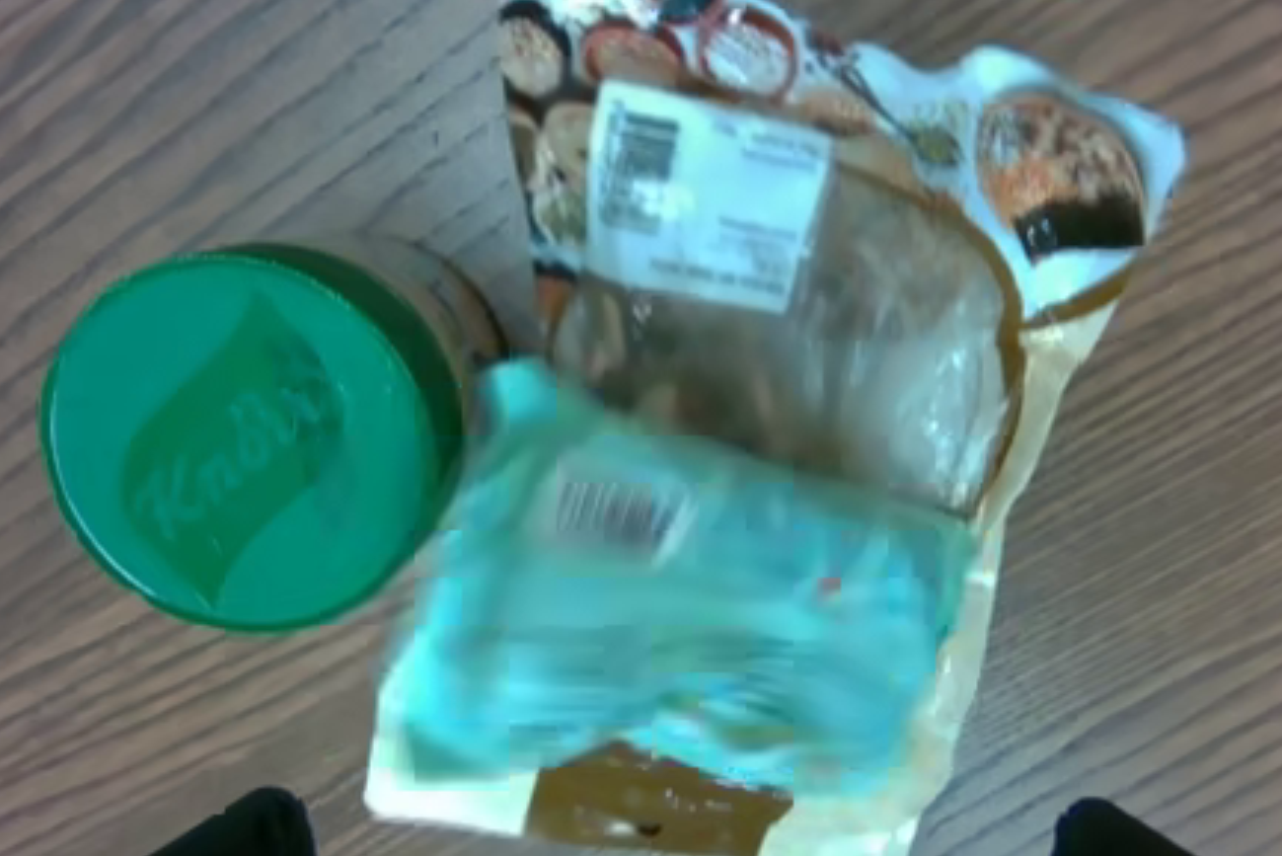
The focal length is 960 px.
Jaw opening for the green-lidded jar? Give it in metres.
about 0.068 m
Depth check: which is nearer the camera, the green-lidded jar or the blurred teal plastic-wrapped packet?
the green-lidded jar
